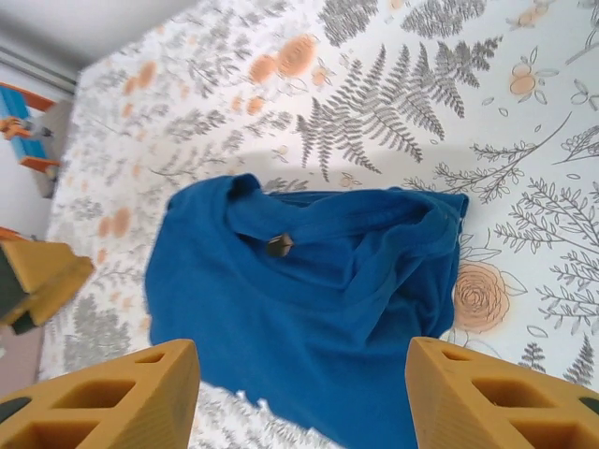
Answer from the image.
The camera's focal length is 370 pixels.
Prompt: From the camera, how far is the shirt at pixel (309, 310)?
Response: 20.4 cm

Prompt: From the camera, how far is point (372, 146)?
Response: 26.9 cm

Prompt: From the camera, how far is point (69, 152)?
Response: 59.8 cm

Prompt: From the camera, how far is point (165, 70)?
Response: 46.7 cm

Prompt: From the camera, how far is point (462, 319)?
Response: 21.1 cm

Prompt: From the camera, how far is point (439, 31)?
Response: 25.5 cm

